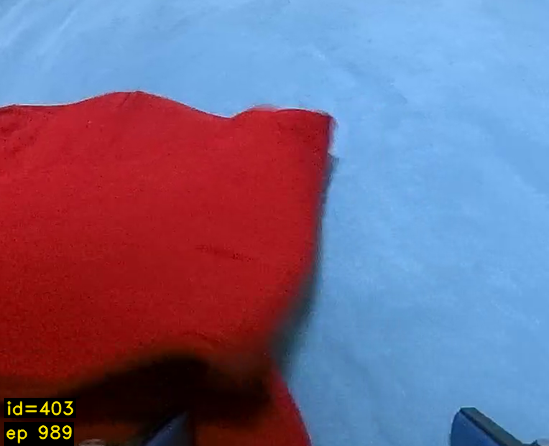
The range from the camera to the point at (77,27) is 0.428 metres.
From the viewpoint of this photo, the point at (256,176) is 0.211 metres away.
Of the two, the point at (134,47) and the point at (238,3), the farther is the point at (238,3).
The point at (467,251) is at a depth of 0.191 metres.
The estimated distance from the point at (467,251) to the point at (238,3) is 0.357 metres.
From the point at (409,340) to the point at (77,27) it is 0.404 metres.
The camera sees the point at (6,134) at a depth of 0.236 metres.
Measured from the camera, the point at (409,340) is 0.161 metres away.
